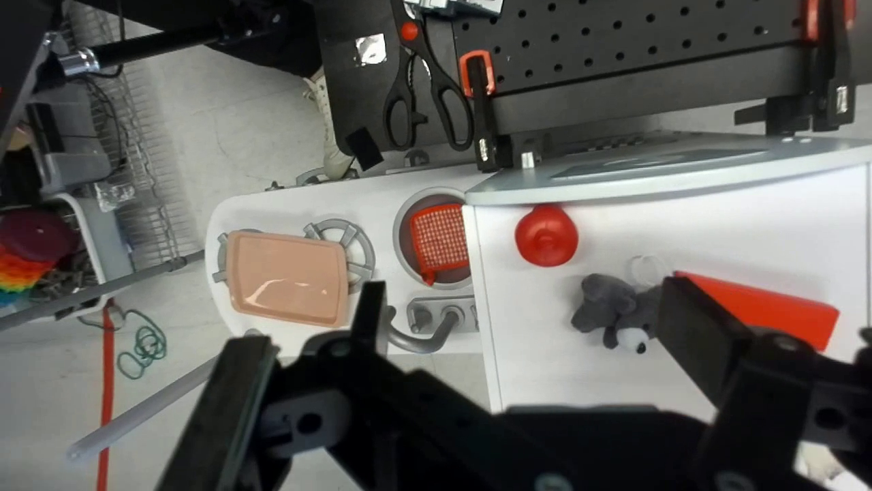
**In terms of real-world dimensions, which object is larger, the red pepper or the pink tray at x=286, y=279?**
the pink tray

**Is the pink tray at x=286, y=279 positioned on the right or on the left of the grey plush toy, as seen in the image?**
left

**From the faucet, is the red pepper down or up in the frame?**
up

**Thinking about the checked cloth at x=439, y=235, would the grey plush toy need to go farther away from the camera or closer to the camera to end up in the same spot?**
farther

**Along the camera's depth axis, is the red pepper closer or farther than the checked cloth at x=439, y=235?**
closer

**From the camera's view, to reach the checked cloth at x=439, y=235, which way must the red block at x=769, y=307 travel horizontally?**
left

